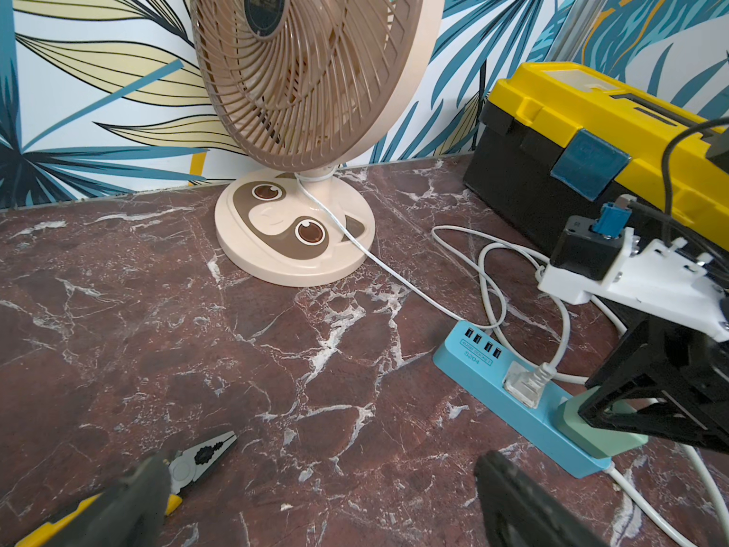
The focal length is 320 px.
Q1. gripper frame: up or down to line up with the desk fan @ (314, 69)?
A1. up

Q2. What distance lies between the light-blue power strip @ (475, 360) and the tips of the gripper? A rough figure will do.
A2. 270 millimetres

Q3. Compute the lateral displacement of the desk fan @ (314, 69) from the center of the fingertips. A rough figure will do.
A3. 5 millimetres left

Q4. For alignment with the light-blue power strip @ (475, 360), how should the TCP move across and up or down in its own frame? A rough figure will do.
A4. 153 millimetres right and 119 millimetres down

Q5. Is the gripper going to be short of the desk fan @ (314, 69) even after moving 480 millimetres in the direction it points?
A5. no

